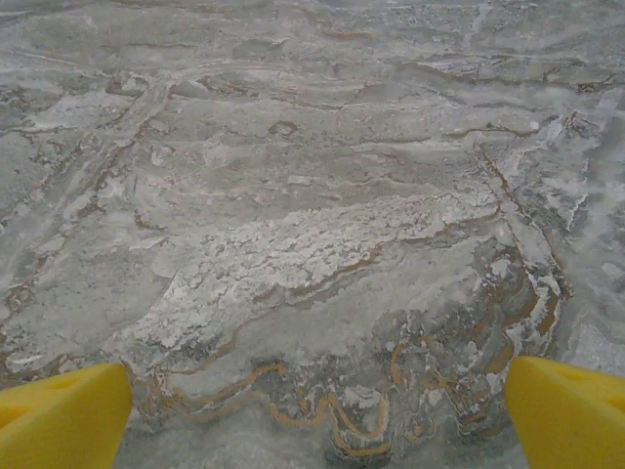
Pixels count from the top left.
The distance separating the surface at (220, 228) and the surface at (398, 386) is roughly 94 millimeters.
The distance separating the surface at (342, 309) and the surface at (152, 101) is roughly 163 millimeters.
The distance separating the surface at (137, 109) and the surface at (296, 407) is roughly 180 millimeters.
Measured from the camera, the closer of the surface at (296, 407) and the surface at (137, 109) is the surface at (296, 407).
